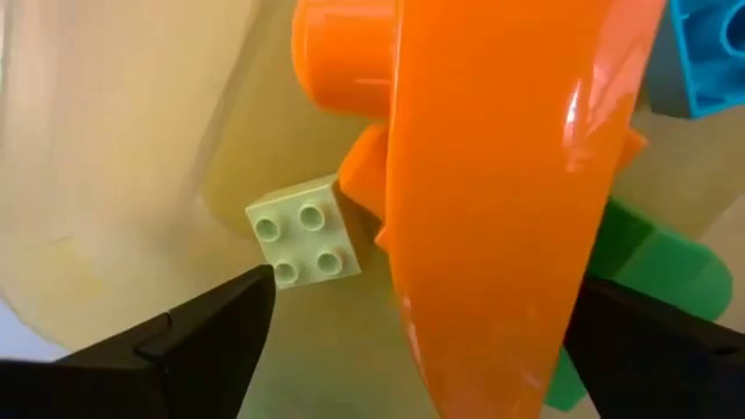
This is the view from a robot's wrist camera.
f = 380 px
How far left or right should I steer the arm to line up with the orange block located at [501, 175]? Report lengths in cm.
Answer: 1.1 cm to the right.
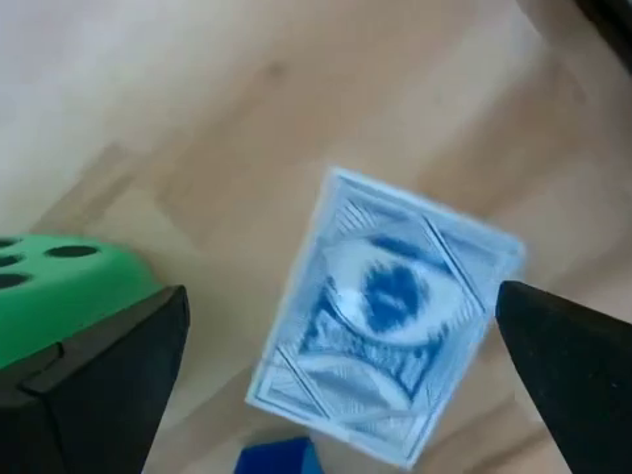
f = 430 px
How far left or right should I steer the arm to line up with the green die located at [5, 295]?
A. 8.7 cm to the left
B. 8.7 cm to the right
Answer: A.
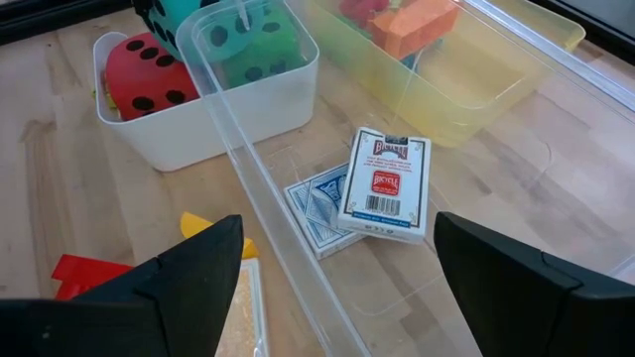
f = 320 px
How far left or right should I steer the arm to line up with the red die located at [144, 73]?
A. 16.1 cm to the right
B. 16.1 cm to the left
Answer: B.
